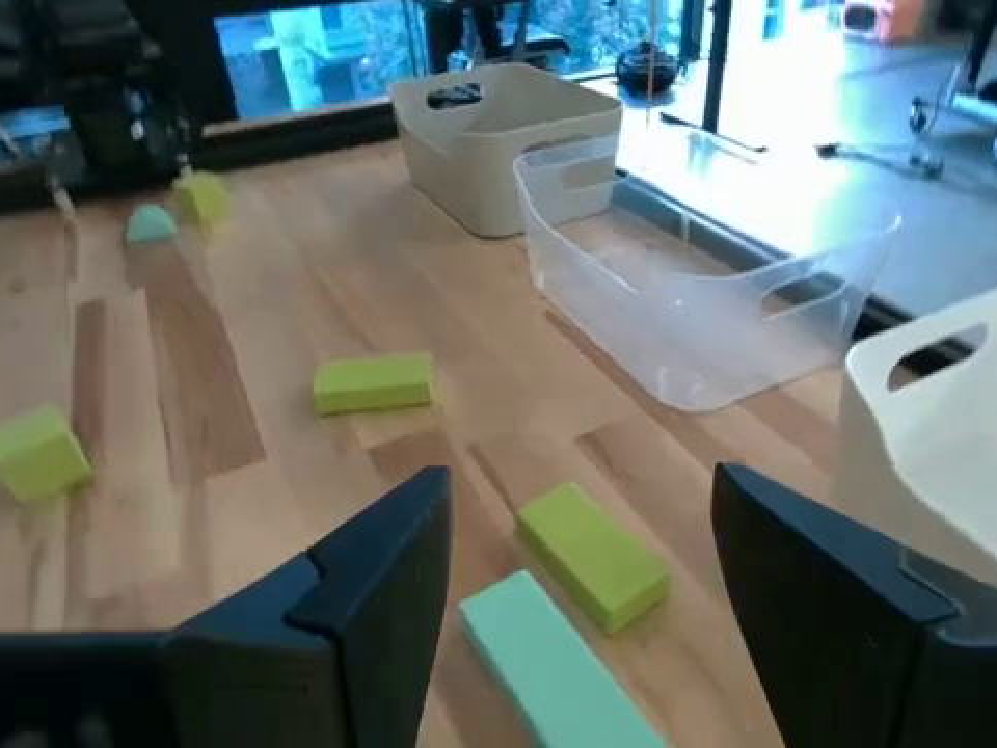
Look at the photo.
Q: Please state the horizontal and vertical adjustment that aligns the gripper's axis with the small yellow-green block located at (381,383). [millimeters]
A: Go 87 millimeters to the left and 72 millimeters down.
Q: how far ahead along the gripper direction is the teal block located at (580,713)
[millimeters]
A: Roughly 62 millimeters.
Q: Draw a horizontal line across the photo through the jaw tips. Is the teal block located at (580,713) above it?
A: No.
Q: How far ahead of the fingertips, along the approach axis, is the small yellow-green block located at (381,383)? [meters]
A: 0.23 meters or so.
